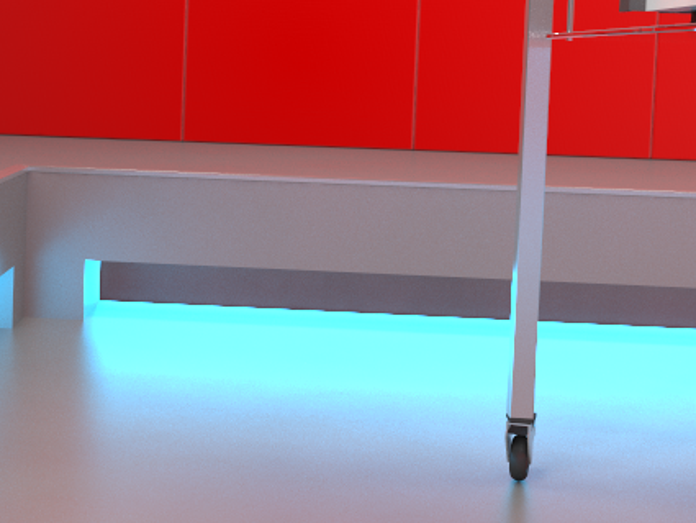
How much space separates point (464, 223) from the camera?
7.83ft

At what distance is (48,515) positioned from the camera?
140 centimetres

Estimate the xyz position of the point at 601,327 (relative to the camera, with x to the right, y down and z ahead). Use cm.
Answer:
(43, 11, 259)

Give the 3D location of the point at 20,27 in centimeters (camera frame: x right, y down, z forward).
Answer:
(-71, -51, 310)

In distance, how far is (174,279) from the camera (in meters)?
2.59

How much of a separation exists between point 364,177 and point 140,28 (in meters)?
0.94

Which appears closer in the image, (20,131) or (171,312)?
(171,312)

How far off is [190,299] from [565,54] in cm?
106

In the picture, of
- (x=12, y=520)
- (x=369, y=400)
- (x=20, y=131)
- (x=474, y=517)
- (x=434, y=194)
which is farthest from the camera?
(x=20, y=131)

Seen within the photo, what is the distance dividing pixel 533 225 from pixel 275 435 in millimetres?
416

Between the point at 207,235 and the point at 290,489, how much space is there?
2.94 feet

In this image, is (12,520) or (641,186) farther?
(641,186)

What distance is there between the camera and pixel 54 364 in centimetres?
205

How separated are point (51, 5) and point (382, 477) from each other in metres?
1.82

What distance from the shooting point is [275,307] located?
102 inches

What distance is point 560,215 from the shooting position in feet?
7.84

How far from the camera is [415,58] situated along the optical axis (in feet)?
10.3

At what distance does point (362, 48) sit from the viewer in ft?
10.3

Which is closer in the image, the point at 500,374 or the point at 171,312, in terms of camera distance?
the point at 500,374

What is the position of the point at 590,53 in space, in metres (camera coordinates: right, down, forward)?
(0.51, -0.44, 3.15)

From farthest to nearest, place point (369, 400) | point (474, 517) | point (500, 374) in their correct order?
point (500, 374) → point (369, 400) → point (474, 517)

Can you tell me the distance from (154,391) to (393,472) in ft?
1.42

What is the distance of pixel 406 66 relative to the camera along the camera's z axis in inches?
124
